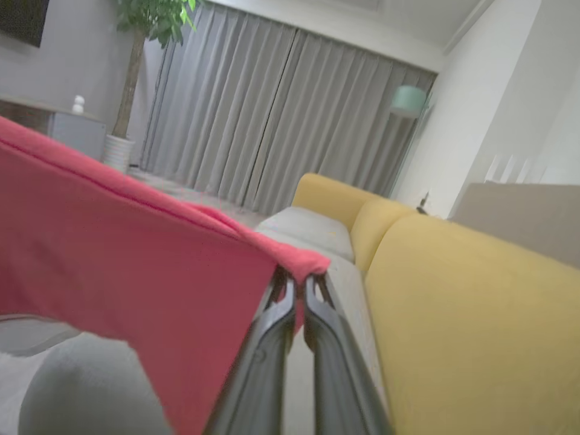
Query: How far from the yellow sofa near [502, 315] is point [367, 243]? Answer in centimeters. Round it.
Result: Approx. 111 centimeters.
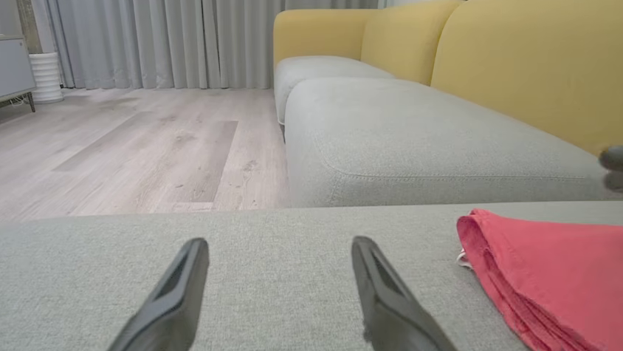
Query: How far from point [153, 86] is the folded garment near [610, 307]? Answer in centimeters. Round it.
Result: Approx. 377 centimeters.
